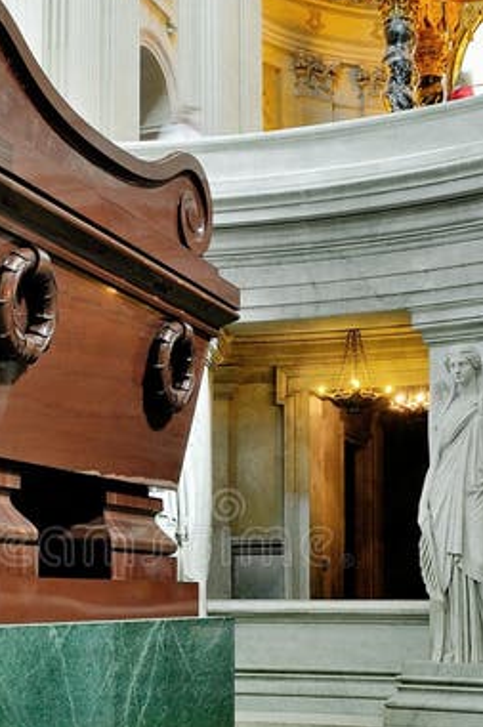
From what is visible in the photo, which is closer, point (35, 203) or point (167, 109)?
point (35, 203)

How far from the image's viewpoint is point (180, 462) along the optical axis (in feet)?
14.4

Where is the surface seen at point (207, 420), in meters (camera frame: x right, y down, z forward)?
(-0.26, 0.44, 9.42)

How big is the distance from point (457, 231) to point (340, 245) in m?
0.92

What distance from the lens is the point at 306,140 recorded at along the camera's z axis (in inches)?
401

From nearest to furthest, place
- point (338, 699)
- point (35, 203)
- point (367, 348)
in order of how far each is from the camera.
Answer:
point (35, 203) → point (338, 699) → point (367, 348)

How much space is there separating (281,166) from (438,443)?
283 cm

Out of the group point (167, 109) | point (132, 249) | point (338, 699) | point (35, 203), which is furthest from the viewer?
point (167, 109)

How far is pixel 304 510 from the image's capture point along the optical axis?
1259 centimetres

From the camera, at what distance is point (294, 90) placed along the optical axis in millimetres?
21898

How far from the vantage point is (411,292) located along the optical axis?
923 cm

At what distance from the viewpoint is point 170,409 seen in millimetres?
4092

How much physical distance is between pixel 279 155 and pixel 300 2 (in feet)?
42.2

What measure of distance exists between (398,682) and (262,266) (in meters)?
3.37

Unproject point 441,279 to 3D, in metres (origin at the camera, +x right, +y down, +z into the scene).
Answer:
(1.42, -0.58, 9.11)

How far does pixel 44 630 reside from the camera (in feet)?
9.40

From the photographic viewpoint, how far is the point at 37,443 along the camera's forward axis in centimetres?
324

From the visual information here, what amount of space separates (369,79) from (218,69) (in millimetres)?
5539

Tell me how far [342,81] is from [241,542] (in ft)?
39.6

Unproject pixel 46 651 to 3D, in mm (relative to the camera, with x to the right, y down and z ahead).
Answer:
(-465, 688, 2872)

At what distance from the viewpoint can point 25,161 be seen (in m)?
2.97

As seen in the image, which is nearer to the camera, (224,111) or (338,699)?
(338,699)
